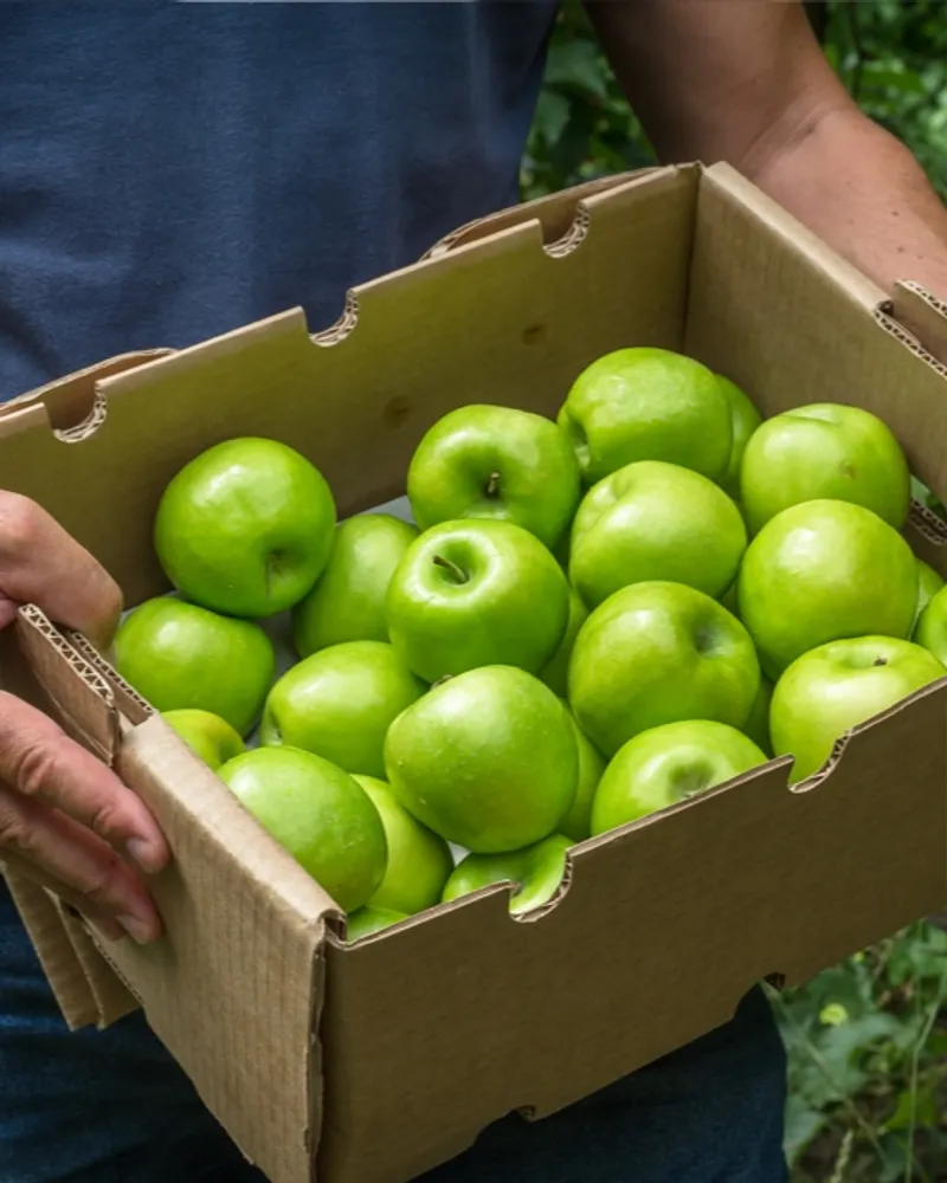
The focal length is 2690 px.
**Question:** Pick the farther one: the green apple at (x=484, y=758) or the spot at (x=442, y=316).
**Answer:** The spot at (x=442, y=316).

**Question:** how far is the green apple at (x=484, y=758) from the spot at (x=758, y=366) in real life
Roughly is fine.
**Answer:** 13 inches.

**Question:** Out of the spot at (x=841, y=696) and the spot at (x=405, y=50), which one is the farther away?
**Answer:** The spot at (x=405, y=50).

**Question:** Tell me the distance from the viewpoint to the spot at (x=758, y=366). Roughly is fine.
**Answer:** 49 inches.

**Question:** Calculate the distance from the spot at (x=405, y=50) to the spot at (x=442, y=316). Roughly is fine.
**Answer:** 5 inches.

